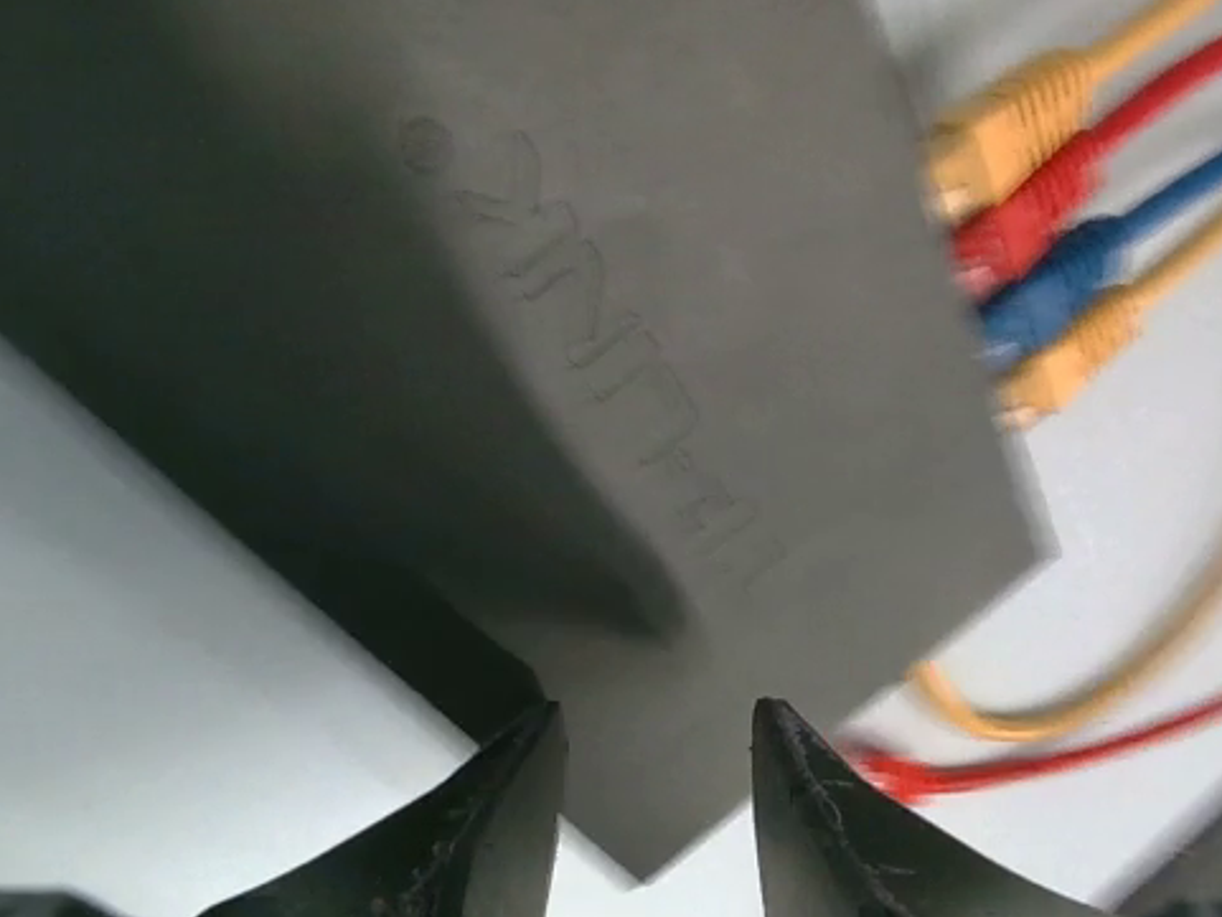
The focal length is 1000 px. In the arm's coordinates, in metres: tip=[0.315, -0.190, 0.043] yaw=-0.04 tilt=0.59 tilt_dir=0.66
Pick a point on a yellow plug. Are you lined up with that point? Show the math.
Yellow plug: pixel (997, 135)
Where the gripper would land: (617, 697)
Offset right in the image ≈ 0.064 m
Offset up in the image ≈ 0.079 m
Image right, in the arm's axes = (cos(yaw), sin(yaw)) = (cos(-0.04), sin(-0.04)) = (0.999, -0.040)
Image up, in the arm's axes = (-sin(yaw), cos(yaw)) = (0.040, 0.999)
Move = offset right × image right + offset up × image up = 0.064 × (0.999, -0.040) + 0.079 × (0.040, 0.999) = (0.067, 0.076) m
Goal = tip + move = (0.315, -0.190) + (0.067, 0.076) = (0.382, -0.114) m
Distance to move = √(0.067² + 0.076²) = 0.101 m
Lined up (within 0.02 m)? 0.101 ≥ 0.02, so no
